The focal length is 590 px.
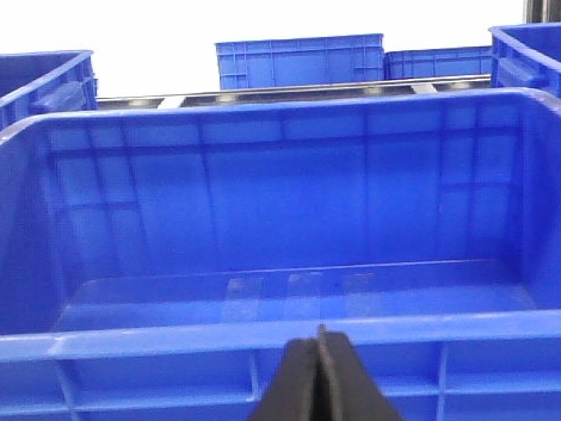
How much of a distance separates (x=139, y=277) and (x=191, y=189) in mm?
105

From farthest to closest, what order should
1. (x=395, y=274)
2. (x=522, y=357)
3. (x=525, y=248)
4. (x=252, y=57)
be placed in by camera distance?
(x=252, y=57) → (x=395, y=274) → (x=525, y=248) → (x=522, y=357)

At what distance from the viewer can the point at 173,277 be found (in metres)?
0.554

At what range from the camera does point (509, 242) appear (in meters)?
0.524

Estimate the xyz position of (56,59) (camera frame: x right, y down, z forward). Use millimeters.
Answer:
(-299, -203, 811)

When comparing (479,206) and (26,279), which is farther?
(479,206)

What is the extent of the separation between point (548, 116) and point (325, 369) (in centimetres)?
40.5

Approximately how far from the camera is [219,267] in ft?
1.810

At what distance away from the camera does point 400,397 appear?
216 mm

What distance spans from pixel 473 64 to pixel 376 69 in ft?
1.509

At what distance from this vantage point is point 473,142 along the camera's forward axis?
497mm

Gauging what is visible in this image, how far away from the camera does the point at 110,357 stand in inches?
8.22

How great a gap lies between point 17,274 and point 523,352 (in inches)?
14.65

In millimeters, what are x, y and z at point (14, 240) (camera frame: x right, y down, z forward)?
(-197, 22, 450)

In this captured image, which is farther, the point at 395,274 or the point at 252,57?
the point at 252,57

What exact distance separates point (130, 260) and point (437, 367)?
39.2cm

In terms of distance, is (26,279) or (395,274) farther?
(395,274)

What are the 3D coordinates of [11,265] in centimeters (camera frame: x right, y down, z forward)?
(-19.7, 4.0, 44.3)

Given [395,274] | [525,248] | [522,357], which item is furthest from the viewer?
[395,274]

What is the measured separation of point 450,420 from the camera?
8.72 inches

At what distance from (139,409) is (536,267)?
0.361m

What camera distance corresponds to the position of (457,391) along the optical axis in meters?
0.212

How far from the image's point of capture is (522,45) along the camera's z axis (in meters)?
0.676
